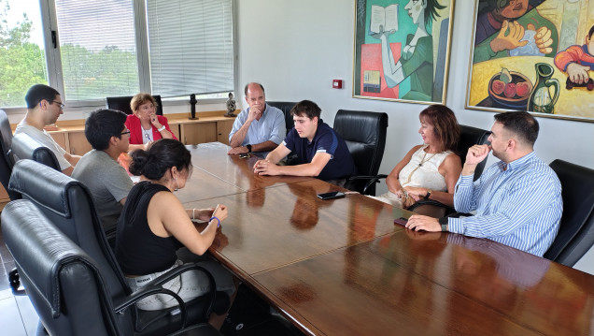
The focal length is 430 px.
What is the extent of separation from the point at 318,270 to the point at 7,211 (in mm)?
947

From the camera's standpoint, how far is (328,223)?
1953mm

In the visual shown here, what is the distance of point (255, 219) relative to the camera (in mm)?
2004

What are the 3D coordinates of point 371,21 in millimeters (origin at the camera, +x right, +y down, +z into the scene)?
(699, -1371, 4035)

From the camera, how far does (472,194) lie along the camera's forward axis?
7.34ft

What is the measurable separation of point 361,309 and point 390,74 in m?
3.06

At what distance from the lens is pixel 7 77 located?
14.7 feet

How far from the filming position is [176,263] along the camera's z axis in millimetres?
1916

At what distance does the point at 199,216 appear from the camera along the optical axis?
204 centimetres

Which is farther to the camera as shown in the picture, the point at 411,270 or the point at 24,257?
the point at 411,270

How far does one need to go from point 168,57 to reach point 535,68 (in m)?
4.24

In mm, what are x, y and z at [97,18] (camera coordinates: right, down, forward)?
(-2314, -1734, 4977)

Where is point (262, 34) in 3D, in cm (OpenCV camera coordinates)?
(-44, -172, 552)

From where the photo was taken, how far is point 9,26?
14.5 ft

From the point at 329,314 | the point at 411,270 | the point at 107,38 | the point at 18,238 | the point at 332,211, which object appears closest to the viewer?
the point at 18,238

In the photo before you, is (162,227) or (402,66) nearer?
(162,227)

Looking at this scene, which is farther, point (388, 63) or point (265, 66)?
point (265, 66)

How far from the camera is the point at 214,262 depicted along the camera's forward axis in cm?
219

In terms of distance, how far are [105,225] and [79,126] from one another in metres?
3.05

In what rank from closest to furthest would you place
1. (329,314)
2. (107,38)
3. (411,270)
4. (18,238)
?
(18,238) < (329,314) < (411,270) < (107,38)

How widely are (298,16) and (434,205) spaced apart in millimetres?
3218

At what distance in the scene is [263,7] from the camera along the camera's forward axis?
5445mm

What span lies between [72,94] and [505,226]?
4.81 m
